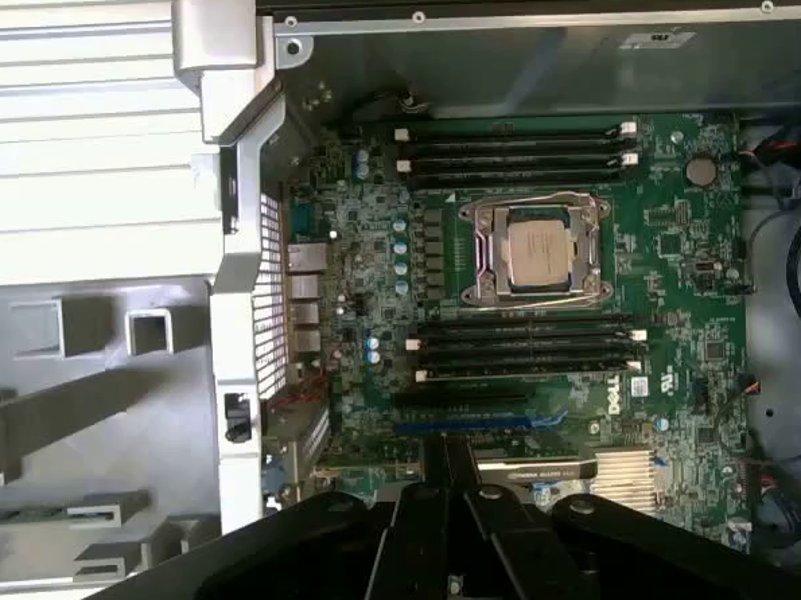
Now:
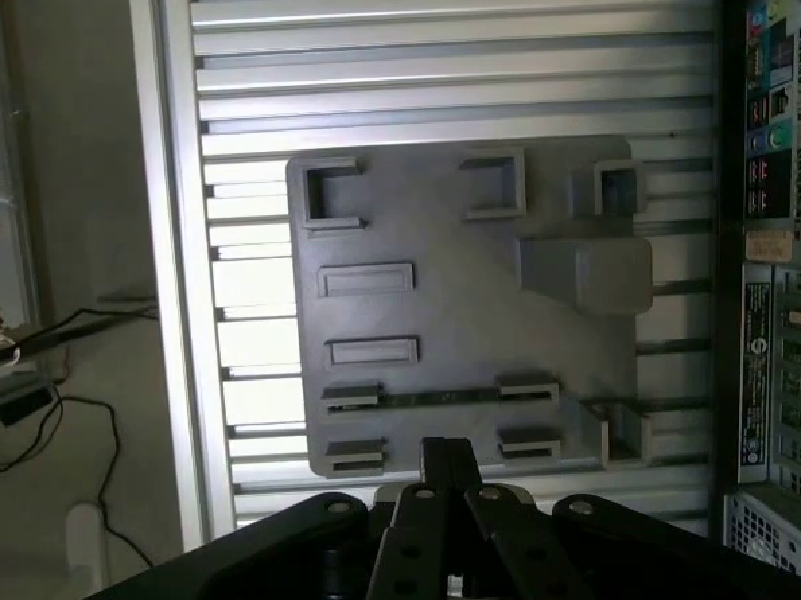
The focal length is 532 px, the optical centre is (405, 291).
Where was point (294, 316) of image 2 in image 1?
out of view
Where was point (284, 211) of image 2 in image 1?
out of view
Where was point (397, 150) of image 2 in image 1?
out of view
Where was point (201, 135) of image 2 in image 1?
out of view
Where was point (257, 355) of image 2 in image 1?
out of view
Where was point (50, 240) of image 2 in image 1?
out of view
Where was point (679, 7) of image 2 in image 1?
hidden
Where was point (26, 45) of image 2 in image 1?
out of view
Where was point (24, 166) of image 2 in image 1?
out of view
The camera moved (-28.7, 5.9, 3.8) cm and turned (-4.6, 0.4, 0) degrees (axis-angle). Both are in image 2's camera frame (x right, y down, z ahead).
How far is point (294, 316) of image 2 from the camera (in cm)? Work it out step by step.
In image 1: out of view, so can't triangulate
Depth by eye ~ 34.5 cm
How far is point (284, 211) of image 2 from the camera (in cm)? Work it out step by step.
In image 1: out of view, so can't triangulate
Depth by eye ~ 33.9 cm
